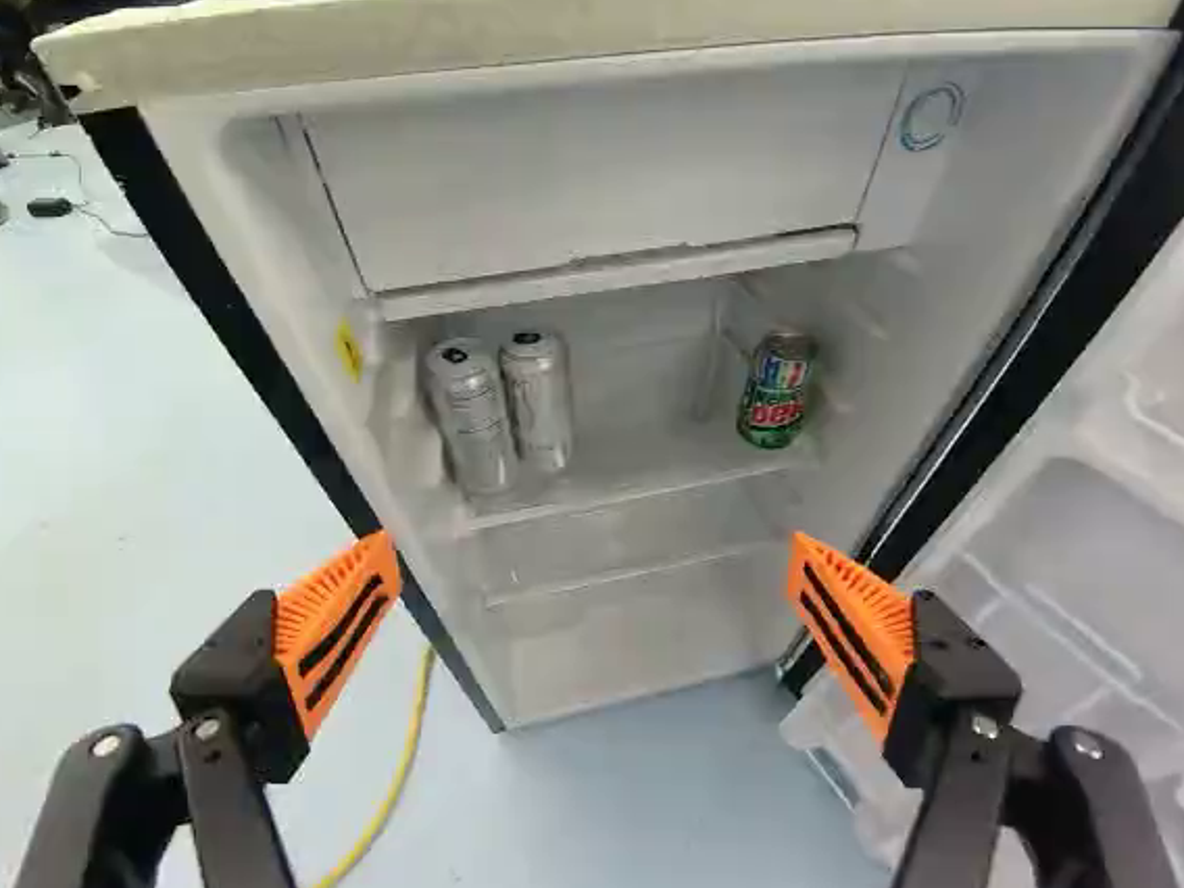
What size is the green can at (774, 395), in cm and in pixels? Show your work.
True span ≈ 12.6 cm
Edges: (764, 449), (788, 332)
Apparent span = √((788 - 764)² + (449 - 332)²) = 119 px
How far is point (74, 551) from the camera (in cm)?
93.5
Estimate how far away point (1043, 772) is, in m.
0.100
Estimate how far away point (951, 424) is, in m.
0.382
